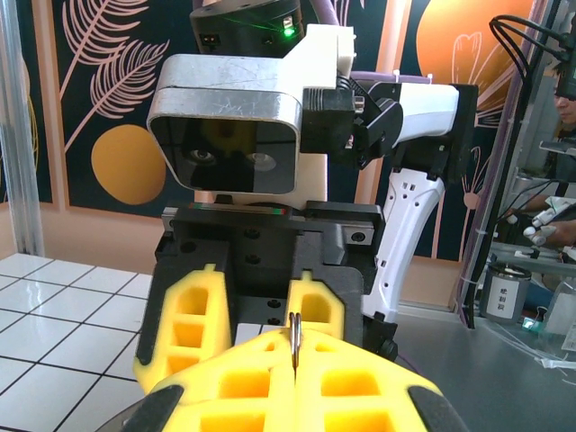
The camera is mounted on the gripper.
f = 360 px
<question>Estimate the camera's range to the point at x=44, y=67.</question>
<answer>748 millimeters</answer>
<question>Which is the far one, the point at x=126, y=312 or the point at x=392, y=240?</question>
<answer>the point at x=126, y=312</answer>
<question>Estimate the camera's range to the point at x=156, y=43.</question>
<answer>709 millimeters</answer>
